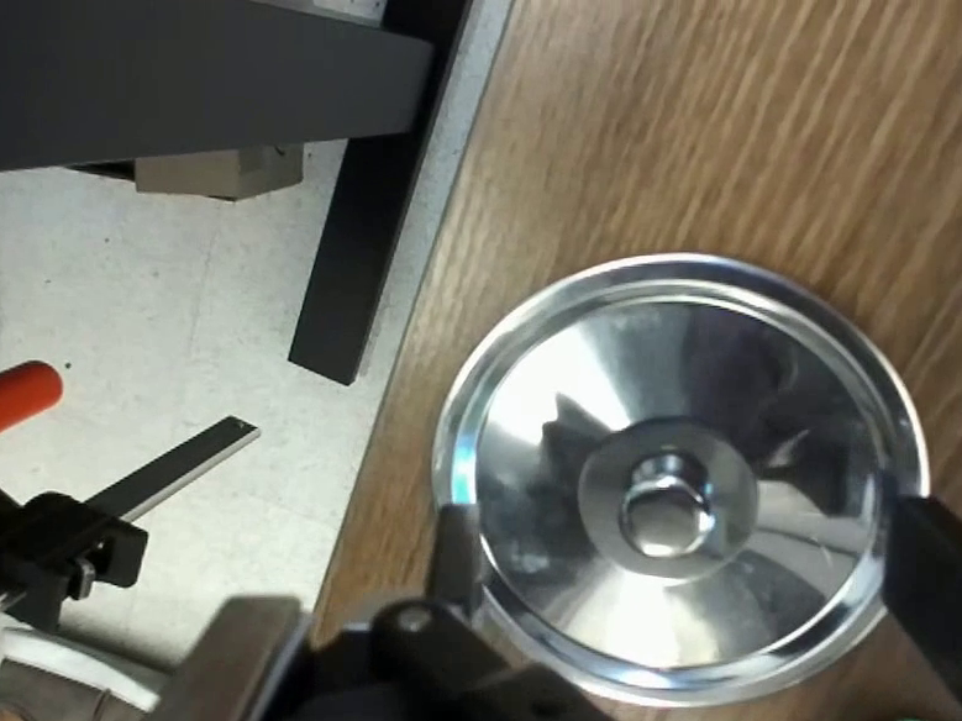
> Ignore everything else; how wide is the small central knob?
1.7 centimetres
